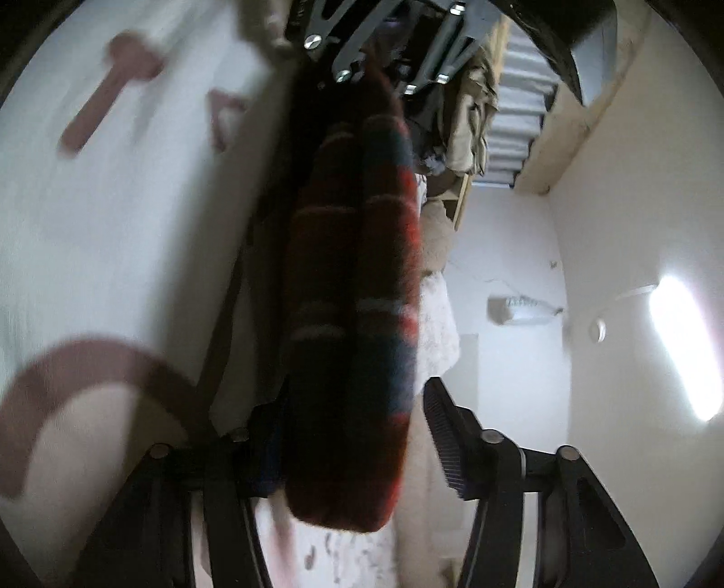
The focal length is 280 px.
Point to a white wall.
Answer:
(610, 225)

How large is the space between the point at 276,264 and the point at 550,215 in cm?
179.0

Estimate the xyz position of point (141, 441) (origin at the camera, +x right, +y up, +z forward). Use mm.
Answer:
(-59, -36, 50)

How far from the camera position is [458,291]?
1397 millimetres

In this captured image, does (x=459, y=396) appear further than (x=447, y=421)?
Yes

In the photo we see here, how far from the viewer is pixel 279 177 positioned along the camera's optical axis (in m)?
0.126

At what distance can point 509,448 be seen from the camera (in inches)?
2.61

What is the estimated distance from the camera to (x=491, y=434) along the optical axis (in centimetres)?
7.5

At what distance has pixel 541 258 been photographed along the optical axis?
1.340m

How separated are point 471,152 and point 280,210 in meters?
0.310

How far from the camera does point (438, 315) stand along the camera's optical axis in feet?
3.109

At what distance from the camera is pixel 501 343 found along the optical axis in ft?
4.329

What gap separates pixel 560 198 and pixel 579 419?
1234mm

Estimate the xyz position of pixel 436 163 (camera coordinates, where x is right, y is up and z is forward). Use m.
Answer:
(0.113, 0.223, 0.381)

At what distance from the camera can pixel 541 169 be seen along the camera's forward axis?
1158 millimetres

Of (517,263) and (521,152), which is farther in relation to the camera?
(517,263)

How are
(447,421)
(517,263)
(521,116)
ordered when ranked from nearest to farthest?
(447,421)
(521,116)
(517,263)

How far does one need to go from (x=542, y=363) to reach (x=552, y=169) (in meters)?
1.066
